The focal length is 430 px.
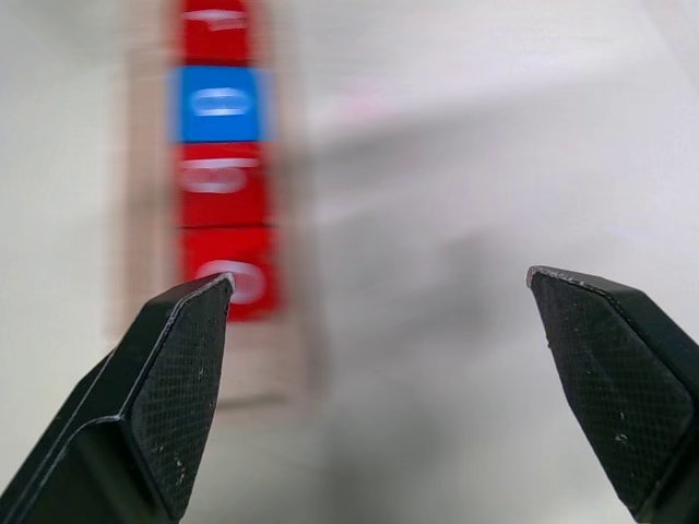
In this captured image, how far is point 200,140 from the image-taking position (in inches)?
6.01

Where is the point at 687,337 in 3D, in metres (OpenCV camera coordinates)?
(0.053, 0.012, 0.066)

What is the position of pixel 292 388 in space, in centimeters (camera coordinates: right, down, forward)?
(-1.8, 4.4, 14.9)

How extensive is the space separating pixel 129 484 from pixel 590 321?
8.1cm

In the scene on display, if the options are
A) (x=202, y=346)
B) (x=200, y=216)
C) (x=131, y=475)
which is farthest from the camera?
(x=200, y=216)

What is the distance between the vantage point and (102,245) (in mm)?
158

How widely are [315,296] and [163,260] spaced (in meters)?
0.056

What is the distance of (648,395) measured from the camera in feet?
0.211

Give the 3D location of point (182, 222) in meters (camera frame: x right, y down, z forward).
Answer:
(-0.054, -0.013, 0.144)

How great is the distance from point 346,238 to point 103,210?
9.4 centimetres

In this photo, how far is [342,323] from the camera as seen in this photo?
0.529 ft

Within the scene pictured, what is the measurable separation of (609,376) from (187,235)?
0.123 meters

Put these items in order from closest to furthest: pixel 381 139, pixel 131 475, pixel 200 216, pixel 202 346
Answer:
pixel 131 475
pixel 202 346
pixel 200 216
pixel 381 139

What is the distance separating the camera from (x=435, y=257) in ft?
0.575

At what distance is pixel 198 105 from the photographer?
0.156 m

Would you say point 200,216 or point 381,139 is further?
point 381,139

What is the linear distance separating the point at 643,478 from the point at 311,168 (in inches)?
5.81

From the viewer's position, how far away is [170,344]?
2.69 inches

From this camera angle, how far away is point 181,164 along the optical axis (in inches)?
5.90

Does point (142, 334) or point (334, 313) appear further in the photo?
point (334, 313)

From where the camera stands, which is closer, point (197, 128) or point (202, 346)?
point (202, 346)

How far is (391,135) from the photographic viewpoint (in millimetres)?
193

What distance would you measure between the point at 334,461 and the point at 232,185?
3.97 inches
